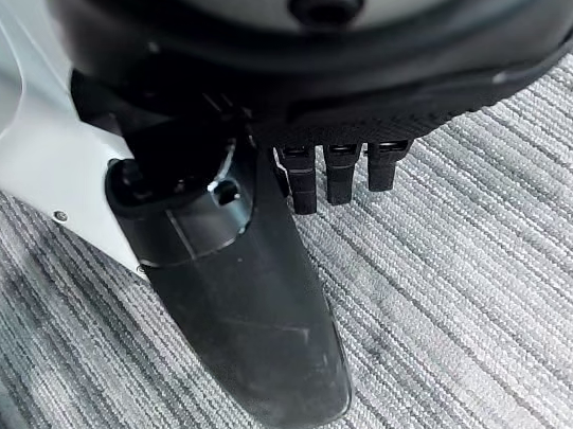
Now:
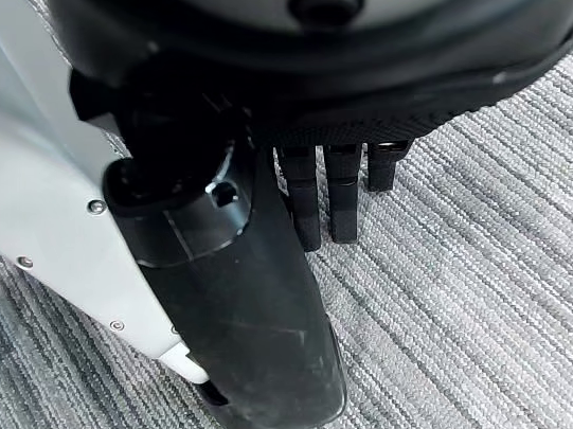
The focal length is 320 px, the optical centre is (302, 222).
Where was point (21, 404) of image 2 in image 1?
[63, 363]
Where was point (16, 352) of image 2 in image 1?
[54, 319]
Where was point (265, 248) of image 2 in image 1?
on the gripper
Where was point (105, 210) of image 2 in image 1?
hidden
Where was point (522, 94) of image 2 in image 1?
hidden
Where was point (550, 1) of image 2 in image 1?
on the gripper
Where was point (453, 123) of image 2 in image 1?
hidden
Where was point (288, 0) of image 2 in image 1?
on the gripper
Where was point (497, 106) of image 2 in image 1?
hidden
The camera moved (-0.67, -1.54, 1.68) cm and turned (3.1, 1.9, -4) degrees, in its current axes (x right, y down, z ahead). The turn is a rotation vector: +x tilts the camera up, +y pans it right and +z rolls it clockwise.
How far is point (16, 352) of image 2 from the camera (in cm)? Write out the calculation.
Same point in image 1: (54, 319)
Lens distortion: small
With the camera's turn undone = (54, 319) rotated by (-3.1, -1.9, 4) degrees = (25, 322)
Parallax in y = 322 - 352 = -30 px
Pixels from centre = 322 - 222 = 100 px
Depth = (focal length * move down - pixels from centre * move ahead) / parallax = (320 * (-1.54) - 100 * 1.68) / (-30) = (-492.8 - 168) / (-30) = -660.8 / (-30) = 22.0 cm
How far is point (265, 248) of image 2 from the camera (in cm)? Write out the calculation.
Same point in image 1: it moves with the camera, so can't triangulate
Estimated depth ~ 7.0 cm
